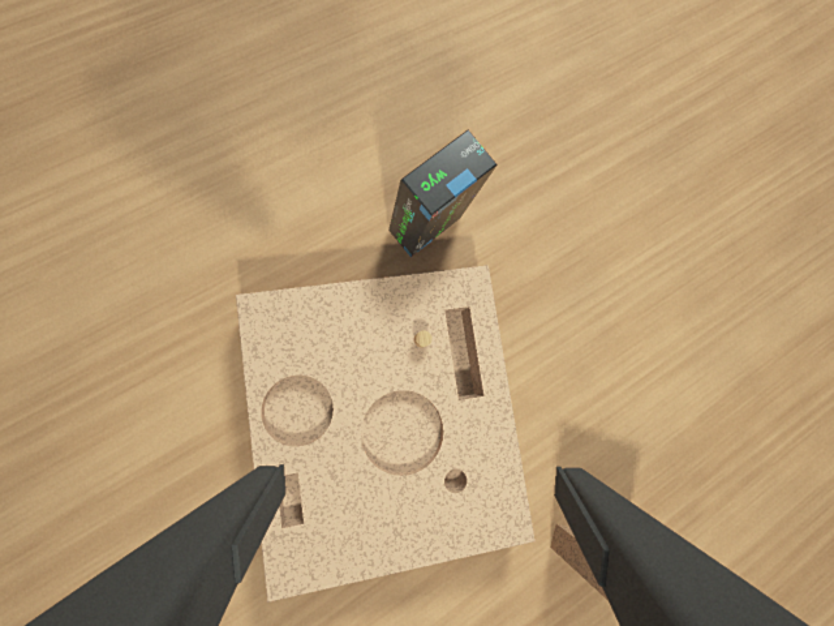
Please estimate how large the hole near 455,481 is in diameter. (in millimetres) 12
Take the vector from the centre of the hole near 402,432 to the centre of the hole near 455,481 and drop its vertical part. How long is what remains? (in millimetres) 38
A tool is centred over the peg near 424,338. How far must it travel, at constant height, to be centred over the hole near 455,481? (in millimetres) 76
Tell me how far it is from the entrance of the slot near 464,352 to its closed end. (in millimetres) 20
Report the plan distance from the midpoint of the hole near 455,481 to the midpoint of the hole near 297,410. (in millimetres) 90
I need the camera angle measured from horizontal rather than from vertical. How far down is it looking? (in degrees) 79
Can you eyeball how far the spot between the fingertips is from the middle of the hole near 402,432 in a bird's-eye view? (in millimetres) 7
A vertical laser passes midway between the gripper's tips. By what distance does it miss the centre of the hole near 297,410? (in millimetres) 48
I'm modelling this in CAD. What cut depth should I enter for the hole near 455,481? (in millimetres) 8
